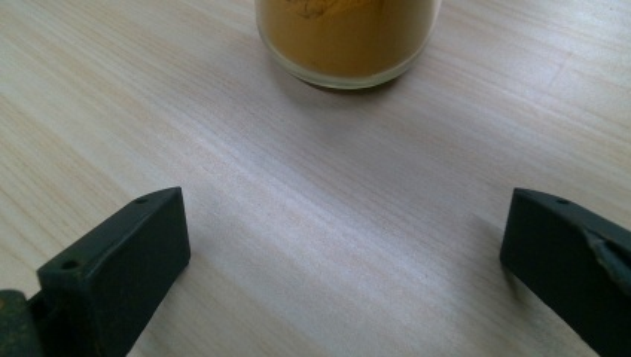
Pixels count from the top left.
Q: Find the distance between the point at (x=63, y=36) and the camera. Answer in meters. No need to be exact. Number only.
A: 0.15
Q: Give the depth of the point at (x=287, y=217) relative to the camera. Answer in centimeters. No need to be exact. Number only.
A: 11
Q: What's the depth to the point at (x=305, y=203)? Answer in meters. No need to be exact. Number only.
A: 0.12
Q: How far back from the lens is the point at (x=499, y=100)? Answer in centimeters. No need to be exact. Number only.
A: 13
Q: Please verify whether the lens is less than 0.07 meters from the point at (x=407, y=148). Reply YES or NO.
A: NO
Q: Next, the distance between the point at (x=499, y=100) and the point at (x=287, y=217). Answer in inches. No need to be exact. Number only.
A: 4
